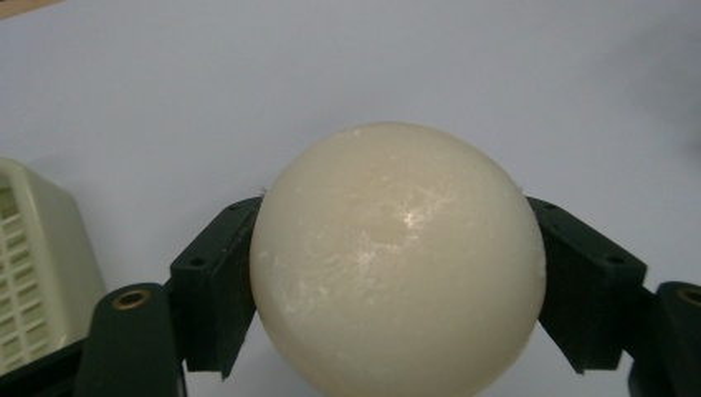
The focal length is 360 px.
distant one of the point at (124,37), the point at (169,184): point at (124,37)
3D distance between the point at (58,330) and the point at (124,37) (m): 0.219
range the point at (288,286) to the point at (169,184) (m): 0.162
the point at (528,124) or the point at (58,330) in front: point at (58,330)
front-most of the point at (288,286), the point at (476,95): point at (288,286)
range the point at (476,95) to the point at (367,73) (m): 0.073
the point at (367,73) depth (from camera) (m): 0.242
